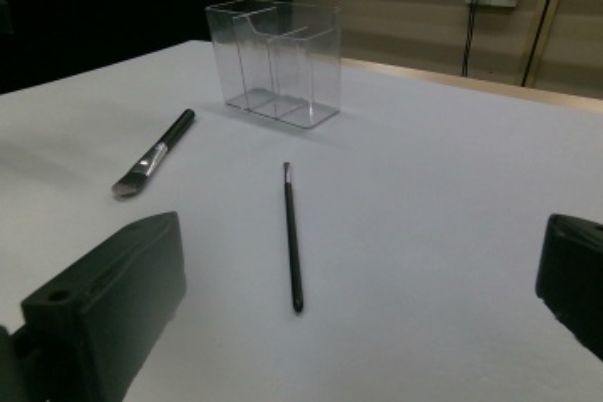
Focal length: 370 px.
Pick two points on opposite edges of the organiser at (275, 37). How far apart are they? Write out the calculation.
Physical size ≈ 12.8 cm
Edge pixels: (218, 63), (339, 63)
Apparent size = 339 - 218 = 121 px
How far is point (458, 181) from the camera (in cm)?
27.8
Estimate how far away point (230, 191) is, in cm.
27.8
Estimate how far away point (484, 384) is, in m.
0.16
